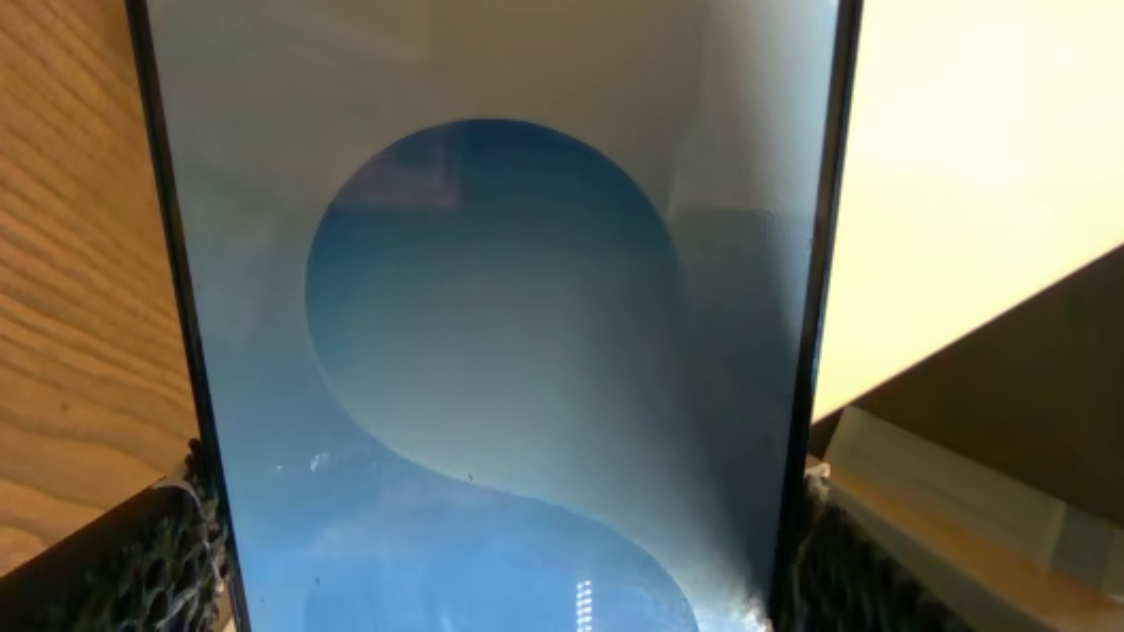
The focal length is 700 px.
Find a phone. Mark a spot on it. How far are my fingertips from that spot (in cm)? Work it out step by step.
Where the fingertips would meet: at (505, 511), depth: about 9.5 cm
Phone: at (499, 81), depth: about 7.3 cm
Forward = object depth - fingertip depth = 7.3 - 9.5 = -2.2 cm
Right of the fingertips: about 0.0 cm
Down from the fingertips: about -5.3 cm
Total distance = sqrt(forward^2 + right^2 + down^2) = sqrt((-2.2)^2 + 0.0^2 + (-5.3)^2) = 5.7 cm
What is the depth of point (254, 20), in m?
0.071
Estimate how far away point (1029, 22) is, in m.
0.253
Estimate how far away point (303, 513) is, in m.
0.090
